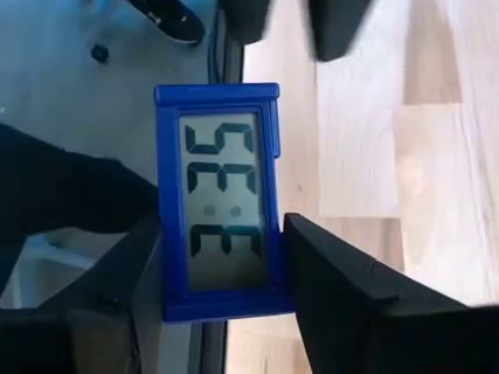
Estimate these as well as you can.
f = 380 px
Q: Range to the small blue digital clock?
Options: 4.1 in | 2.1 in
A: 4.1 in
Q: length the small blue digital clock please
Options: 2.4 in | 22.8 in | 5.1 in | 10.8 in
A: 2.4 in
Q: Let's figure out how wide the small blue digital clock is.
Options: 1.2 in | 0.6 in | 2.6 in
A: 1.2 in
